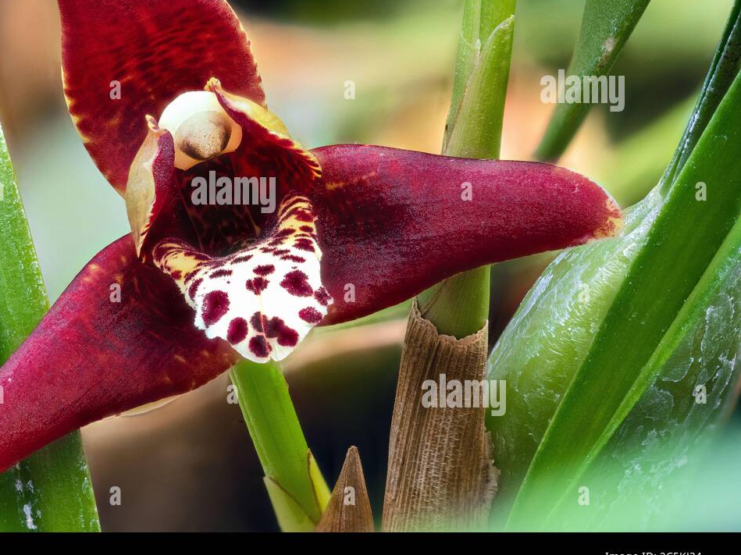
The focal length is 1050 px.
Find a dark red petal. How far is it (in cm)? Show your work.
Location: (436, 221)
Edges: (320, 233), (612, 200)
Apparent size = √((612 − 320)² + (233 − 200)²) = 294 px
Real size ≈ 2.0 cm
Distance = focal length × real size ÷ apparent size = 1050 × 2.0 ÷ 294 = 7.1 cm
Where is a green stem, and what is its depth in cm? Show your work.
Location: (279, 445)
Edges: (251, 361), (310, 530)
Apparent size = √((310 − 251)² + (530 − 361)²) = 179 px
Real size ≈ 1.4 cm
Distance = focal length × real size ÷ apparent size = 1050 × 1.4 ÷ 179 = 8.2 cm
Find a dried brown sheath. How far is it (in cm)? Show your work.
Location: (439, 436)
Edges: (415, 300), (436, 528)
Apparent size = √((436 − 415)² + (528 − 300)²) = 229 px
Real size ≈ 1.7 cm
Distance = focal length × real size ÷ apparent size = 1050 × 1.7 ÷ 229 = 7.8 cm
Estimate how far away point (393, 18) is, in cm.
10.5
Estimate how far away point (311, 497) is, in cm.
8.4
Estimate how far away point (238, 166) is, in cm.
8.0
